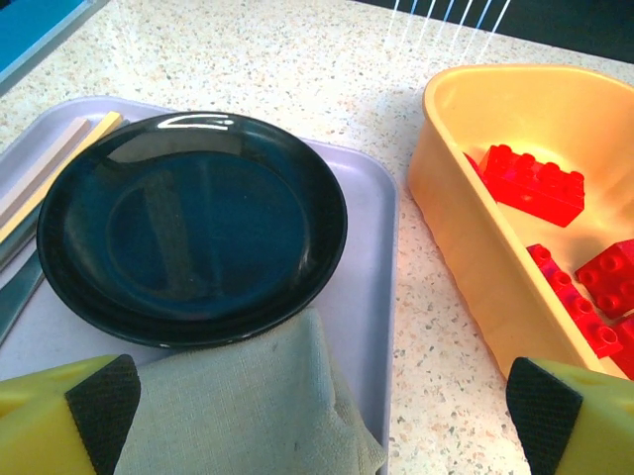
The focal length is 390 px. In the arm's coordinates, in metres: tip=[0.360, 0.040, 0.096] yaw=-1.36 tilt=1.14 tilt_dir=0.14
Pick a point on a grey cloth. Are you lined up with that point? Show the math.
Grey cloth: at (263, 405)
Where the gripper would land if it went straight down: (298, 426)
Offset right in the image ≈ -0.013 m
Offset up in the image ≈ 0.009 m
Image right, in the arm's axes = (cos(yaw), sin(yaw)) = (cos(-1.36), sin(-1.36)) = (0.209, -0.978)
Image up, in the arm's axes = (-sin(yaw), cos(yaw)) = (0.978, 0.209)
Move = offset right × image right + offset up × image up = -0.013 × (0.209, -0.978) + 0.009 × (0.978, 0.209) = (0.006, 0.015) m
Goal = tip + move = (0.360, 0.040) + (0.006, 0.015) = (0.366, 0.055) m
Distance to move = √(0.006² + 0.015²) = 0.016 m
Lined up (within 0.02 m)? 0.016 < 0.02, so yes
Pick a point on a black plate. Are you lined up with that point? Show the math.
Black plate: at (194, 228)
Where the gripper would land if it went straight down: (298, 426)
Offset right in the image ≈ -0.056 m
Offset up in the image ≈ 0.095 m
Image right, in the arm's axes = (cos(yaw), sin(yaw)) = (cos(-1.36), sin(-1.36)) = (0.209, -0.978)
Image up, in the arm's axes = (-sin(yaw), cos(yaw)) = (0.978, 0.209)
Move = offset right × image right + offset up × image up = -0.056 × (0.209, -0.978) + 0.095 × (0.978, 0.209) = (0.081, 0.075) m
Goal = tip + move = (0.360, 0.040) + (0.081, 0.075) = (0.441, 0.115) m
Distance to move = √(0.081² + 0.075²) = 0.110 m
Lined up (within 0.02 m)? 0.110 ≥ 0.02, so no
